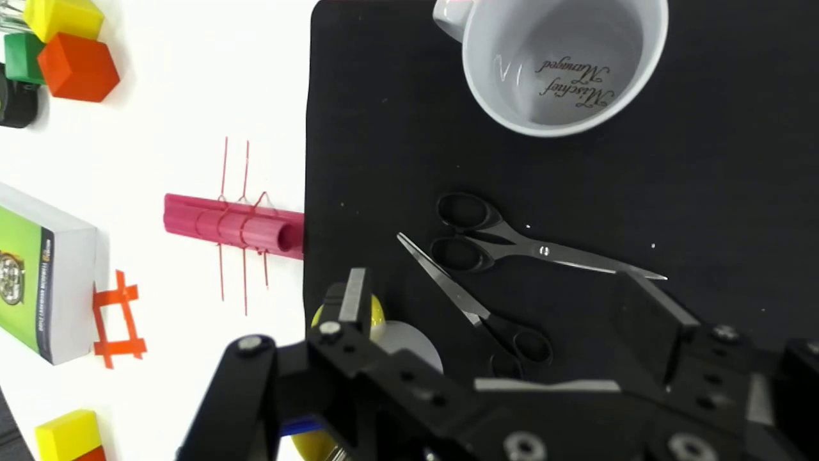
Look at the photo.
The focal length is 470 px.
Query: Is the width of the pink roll shorter than 60 millimeters? True or false?
Result: True.
Query: If the camera stays put, does the pink roll need to go right or left to end up horizontally centred?
Result: right
